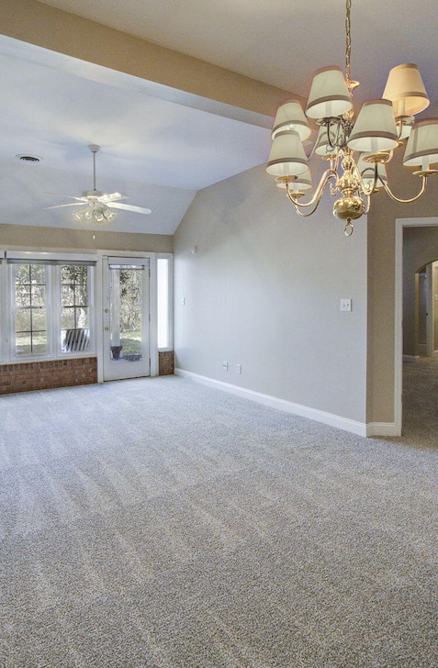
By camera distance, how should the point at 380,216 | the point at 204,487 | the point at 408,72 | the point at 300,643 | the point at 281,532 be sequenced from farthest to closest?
the point at 380,216
the point at 204,487
the point at 281,532
the point at 408,72
the point at 300,643

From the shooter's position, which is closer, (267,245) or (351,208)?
(351,208)

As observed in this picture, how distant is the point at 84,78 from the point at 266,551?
10.3ft

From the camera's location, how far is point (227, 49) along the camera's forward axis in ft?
9.94

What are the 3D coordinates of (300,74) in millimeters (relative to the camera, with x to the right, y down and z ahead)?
(580, -1844, 3393)

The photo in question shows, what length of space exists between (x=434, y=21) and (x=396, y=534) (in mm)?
2960

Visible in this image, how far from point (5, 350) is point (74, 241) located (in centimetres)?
189

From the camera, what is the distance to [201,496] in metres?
3.19

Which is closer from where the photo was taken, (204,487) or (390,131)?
(390,131)

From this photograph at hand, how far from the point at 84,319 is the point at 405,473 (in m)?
5.22

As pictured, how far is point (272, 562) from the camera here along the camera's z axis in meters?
2.38

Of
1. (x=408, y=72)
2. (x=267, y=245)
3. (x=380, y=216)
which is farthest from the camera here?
(x=267, y=245)

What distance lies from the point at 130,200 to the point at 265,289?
2.54 metres

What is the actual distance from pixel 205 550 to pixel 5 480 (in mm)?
1823

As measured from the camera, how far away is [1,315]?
6.52 metres

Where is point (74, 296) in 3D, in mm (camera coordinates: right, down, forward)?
(-2213, -564, 7124)

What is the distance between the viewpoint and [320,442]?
4.31 m

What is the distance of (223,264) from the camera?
644 centimetres

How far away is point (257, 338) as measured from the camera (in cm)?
582

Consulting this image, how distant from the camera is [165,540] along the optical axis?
2.60 metres

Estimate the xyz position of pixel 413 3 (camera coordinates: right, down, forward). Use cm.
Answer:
(105, -178, 259)

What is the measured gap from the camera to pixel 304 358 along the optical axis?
5.14 m

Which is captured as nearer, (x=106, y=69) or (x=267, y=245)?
(x=106, y=69)
